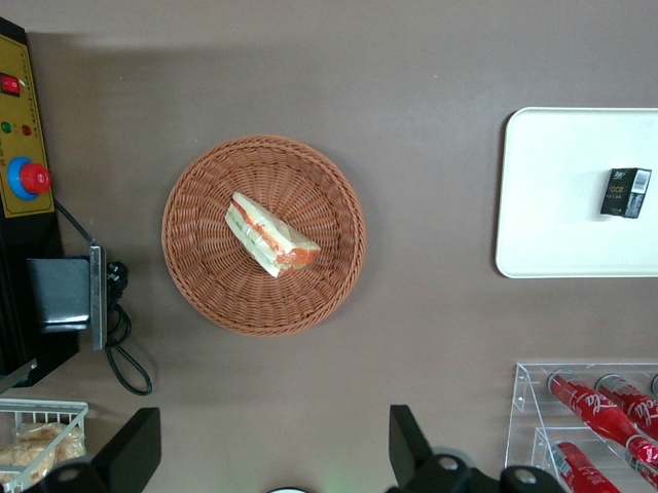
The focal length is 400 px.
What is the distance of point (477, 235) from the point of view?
638 mm

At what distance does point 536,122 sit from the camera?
1.979 ft

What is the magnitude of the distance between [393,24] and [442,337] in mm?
493

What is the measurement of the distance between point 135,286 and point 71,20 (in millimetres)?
392

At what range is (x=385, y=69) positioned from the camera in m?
0.584

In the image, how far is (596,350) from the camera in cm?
68.5

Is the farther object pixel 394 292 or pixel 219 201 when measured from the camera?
pixel 394 292

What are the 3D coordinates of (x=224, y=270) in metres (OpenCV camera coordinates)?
(-0.167, 0.030, 0.622)

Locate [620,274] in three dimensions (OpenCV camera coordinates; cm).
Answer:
(47.9, 3.8, 65.7)

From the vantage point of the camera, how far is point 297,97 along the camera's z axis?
58.7 centimetres

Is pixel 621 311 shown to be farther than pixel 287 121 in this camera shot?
Yes

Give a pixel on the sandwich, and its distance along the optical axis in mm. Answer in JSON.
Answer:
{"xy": [269, 233], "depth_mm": 522}

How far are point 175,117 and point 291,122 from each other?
172 millimetres

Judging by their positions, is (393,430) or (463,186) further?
(463,186)

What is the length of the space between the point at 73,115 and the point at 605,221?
0.836 meters

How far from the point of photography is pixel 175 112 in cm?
58.7

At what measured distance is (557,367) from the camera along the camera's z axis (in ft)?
2.256

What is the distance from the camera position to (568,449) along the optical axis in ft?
2.010

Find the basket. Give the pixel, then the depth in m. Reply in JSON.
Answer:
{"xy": [207, 268], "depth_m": 0.618}
